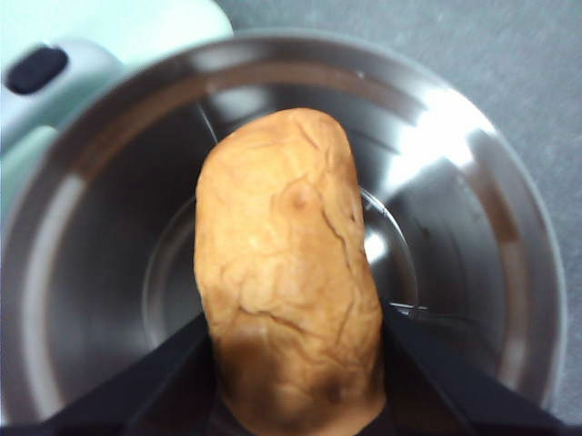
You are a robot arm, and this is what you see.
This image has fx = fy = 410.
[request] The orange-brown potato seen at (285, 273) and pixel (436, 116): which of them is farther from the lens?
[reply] pixel (436, 116)
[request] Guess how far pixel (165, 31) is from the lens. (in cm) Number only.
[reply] 19.4
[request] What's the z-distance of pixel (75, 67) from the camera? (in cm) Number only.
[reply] 14.7
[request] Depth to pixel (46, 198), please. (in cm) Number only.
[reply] 12.1
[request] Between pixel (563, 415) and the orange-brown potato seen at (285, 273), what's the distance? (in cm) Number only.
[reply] 23.3
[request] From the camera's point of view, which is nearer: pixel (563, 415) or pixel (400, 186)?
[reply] pixel (400, 186)
